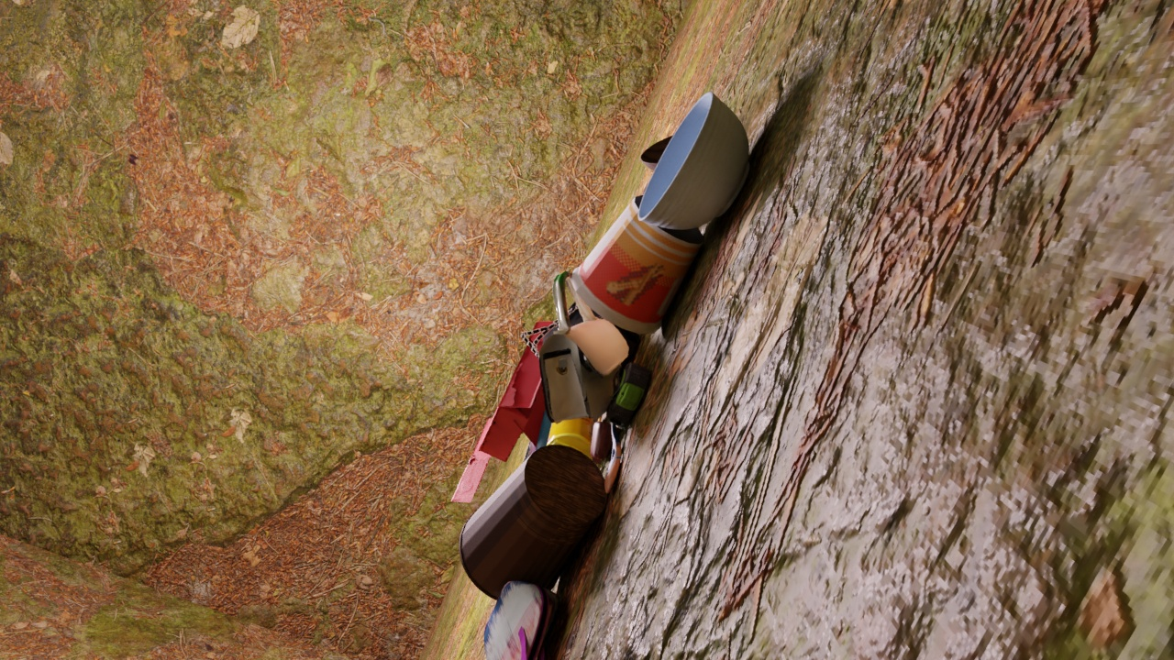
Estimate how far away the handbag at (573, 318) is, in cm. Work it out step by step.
Edges: (525, 332), (634, 356)
Physical span ≈ 15.6 cm
Span in pixels = √((634 - 525)² + (356 - 332)²) = 112 px
Focal length ≈ 840 px
Distance = focal length × physical span / span in pixels = 840 × 15.6 / 112 = 117.0 cm
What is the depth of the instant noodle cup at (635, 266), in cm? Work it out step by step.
Edges: (640, 196), (580, 314)
Physical span ≈ 15.6 cm
Span in pixels = √((640 - 580)² + (314 - 196)²) = 132 px
Distance = focal length × physical span / span in pixels = 840 × 15.6 / 132 = 99.3 cm
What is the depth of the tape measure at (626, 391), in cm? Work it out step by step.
Edges: (641, 365), (617, 425)
Physical span ≈ 7.4 cm
Span in pixels = √((641 - 617)² + (425 - 365)²) = 65 px
Distance = focal length × physical span / span in pixels = 840 × 7.4 / 65 = 95.6 cm
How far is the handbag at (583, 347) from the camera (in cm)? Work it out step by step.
Edges: (566, 273), (553, 421)
Physical span ≈ 18.0 cm
Span in pixels = √((566 - 553)² + (421 - 273)²) = 149 px
Distance = focal length × physical span / span in pixels = 840 × 18.0 / 149 = 101.5 cm
